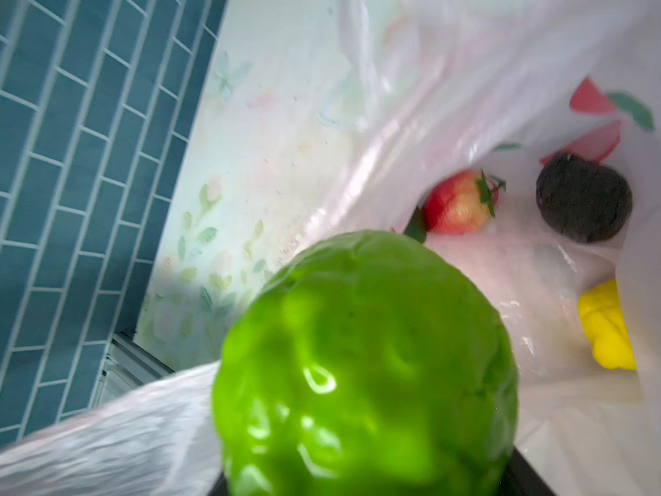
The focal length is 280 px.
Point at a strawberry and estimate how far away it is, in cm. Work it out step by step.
Position in the image: (460, 203)
Edges: (431, 192), (494, 215)
Span in pixels = sqrt((494 - 431)^2 + (215 - 192)^2) = 67 px
True span ≈ 6.7 cm
Distance = focal length * true span / span in pixels = 280 * 6.7 / 67 = 28.0 cm
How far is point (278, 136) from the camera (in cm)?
44.4
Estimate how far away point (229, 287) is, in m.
0.440
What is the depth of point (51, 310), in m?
0.463
